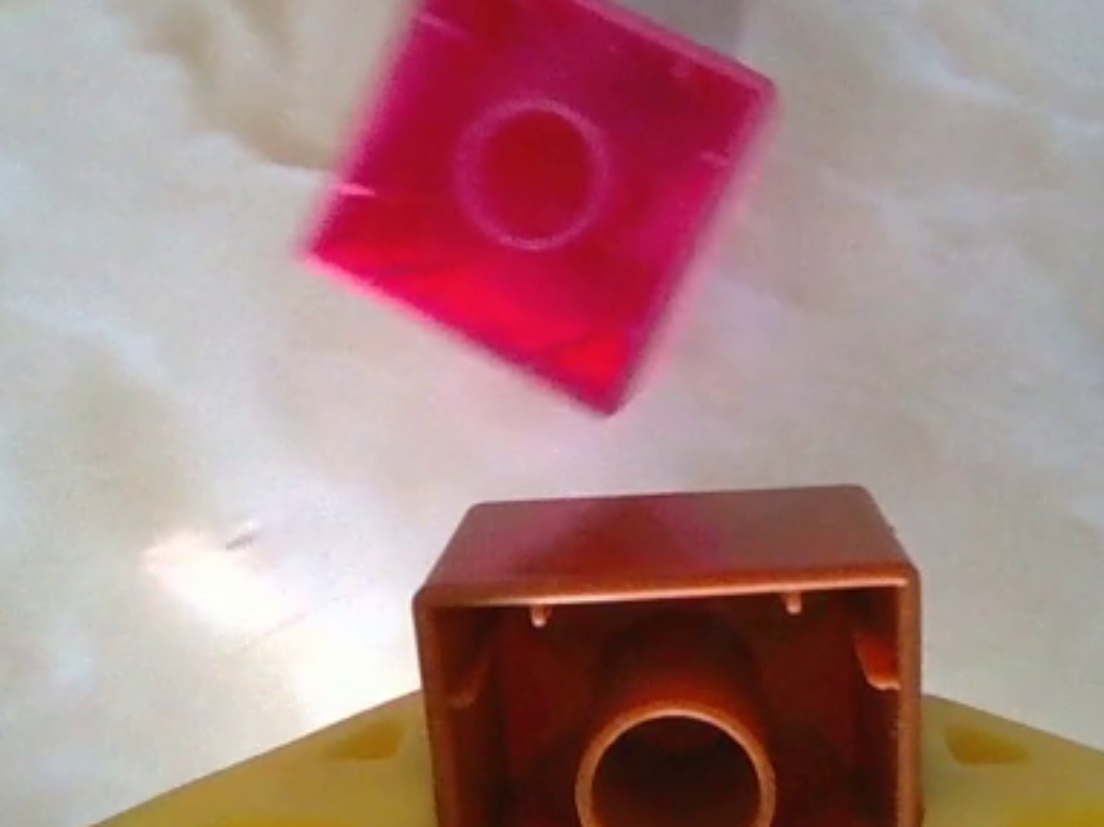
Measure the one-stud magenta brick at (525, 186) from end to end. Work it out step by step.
Physical span ≈ 3.1 cm
Opposite edges: (456, 327), (615, 8)
Apparent span = √((615 − 456)² + (327 − 8)²) = 356 px
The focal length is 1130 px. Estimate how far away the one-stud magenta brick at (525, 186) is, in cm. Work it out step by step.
Depth = focal length × physical span ÷ apparent span = 1130 × 3.1 ÷ 356 = 9.8 cm
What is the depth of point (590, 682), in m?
0.086
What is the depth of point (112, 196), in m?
0.126
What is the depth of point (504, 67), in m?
0.098
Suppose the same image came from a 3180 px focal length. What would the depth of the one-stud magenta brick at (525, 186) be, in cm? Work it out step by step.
Depth = focal length × physical span ÷ apparent span = 3180 × 3.1 ÷ 356 = 27.7 cm
